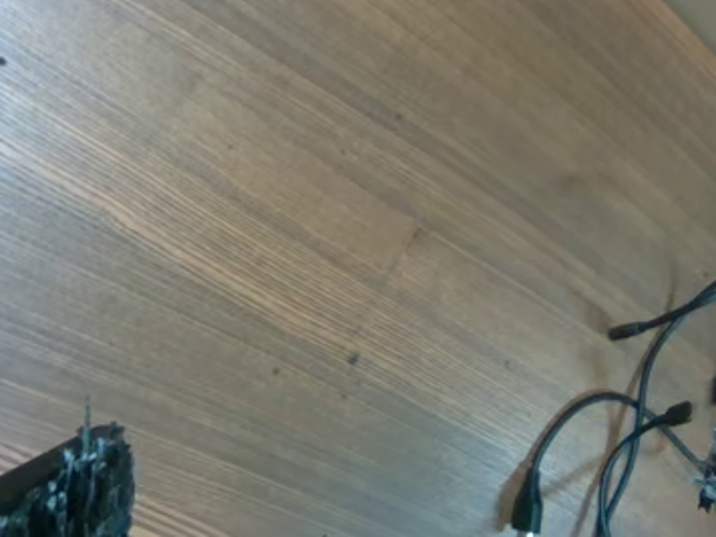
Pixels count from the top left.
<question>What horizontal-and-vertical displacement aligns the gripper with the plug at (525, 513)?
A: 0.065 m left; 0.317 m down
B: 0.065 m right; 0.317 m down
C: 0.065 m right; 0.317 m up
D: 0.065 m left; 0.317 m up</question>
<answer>B</answer>
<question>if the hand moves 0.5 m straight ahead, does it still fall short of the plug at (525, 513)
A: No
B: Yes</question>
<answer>A</answer>
